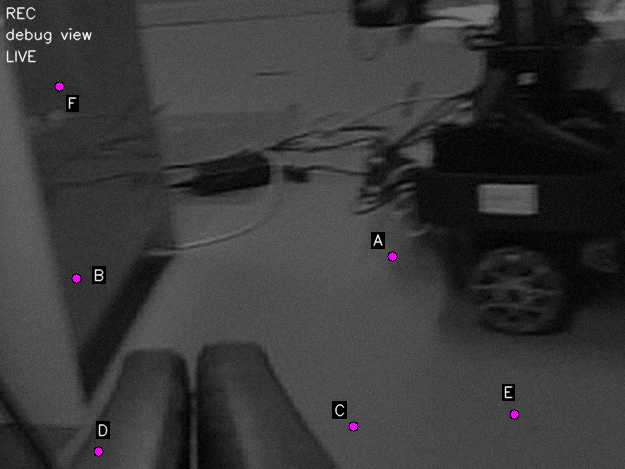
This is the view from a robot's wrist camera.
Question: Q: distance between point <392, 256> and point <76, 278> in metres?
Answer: Looks like 0.77m.

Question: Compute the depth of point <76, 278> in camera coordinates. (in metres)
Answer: About 1.80m from the camera.

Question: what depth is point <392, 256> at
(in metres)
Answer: Roughly 2.38m.

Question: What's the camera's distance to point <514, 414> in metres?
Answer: Roughly 1.86m.

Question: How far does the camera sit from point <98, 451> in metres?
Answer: It's roughly 0.10m from the lens.

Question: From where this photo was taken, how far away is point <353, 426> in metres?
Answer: About 1.87m.

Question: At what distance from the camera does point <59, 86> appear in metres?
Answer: Roughly 1.77m from the viewpoint.

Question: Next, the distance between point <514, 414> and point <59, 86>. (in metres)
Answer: Roughly 0.84m.

